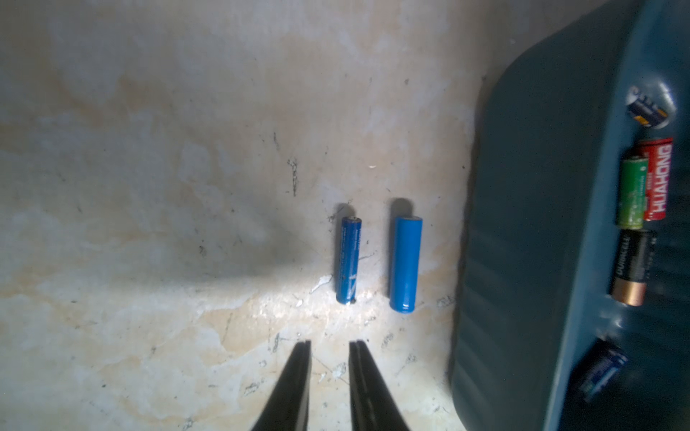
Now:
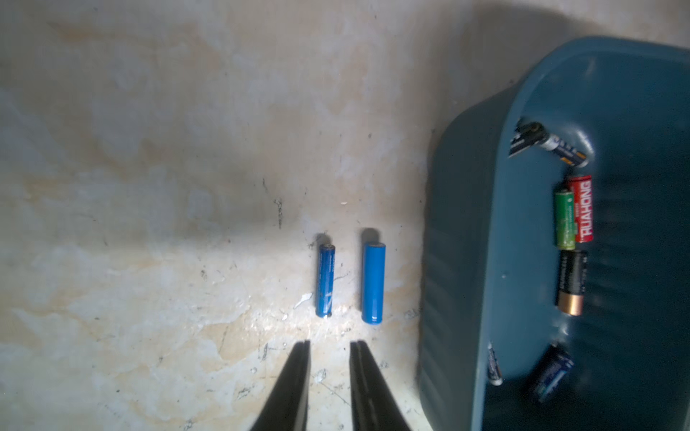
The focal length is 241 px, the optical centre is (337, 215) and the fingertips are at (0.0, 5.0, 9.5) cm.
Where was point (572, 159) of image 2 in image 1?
[649, 118]
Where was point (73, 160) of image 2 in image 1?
[32, 101]
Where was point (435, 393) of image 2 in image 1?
[475, 390]
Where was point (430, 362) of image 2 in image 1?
[470, 356]
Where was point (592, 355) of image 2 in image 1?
[649, 350]
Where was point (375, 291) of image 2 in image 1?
[407, 275]
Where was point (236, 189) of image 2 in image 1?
[241, 144]
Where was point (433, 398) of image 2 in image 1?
[471, 396]
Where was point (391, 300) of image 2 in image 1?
[423, 285]
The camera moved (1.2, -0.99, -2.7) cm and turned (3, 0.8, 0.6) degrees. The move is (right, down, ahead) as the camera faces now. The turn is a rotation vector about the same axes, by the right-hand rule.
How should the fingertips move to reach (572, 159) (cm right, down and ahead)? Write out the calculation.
Same point in image 1: (649, 118)
Lens distortion: small
Without the rotation = (649, 118) rotated by (-3, -0.8, -0.6) degrees = (633, 131)
Shift in x = 633 - 572 = 61 px
Pixels from centre = 633 - 337 = 296 px
Depth = (focal length * move right - pixels from centre * move ahead) / shift = (241 * 1.2 - 296 * (-2.7)) / 61 = (289.2 - (-799.2)) / 61 = 1088.4 / 61 = 17.8 cm
Right of the camera ~ 17.4 cm
Down from the camera ~ -3.9 cm
From the fingertips = (right, down, depth) - fingertips = (17.4, -3.9, 17.8) - (0.0, 5.0, 9.5) = (17.4, -8.9, 8.3) cm
Between the fingers? no
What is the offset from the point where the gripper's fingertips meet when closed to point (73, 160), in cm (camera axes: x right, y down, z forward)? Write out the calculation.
Same point in image 1: (32, 101)
Lens distortion: small
Without the rotation = (32, 101) rotated by (-3, -0.8, -0.6) degrees = (29, 117)
Shift in x = 29 - 73 = -44 px
Pixels from centre = 29 - 337 = -308 px
Depth = (focal length * move right - pixels from centre * move ahead) / shift = (241 * 1.2 - (-308) * (-2.7)) / (-44) = (289.2 - 831.6) / (-44) = -542.4 / (-44) = 12.3 cm
Right of the camera ~ -13.5 cm
Down from the camera ~ -2.6 cm
From the fingertips = (right, down, depth) - fingertips = (-13.5, -2.6, 12.3) - (0.0, 5.0, 9.5) = (-13.5, -7.6, 2.8) cm
Between the fingers? no
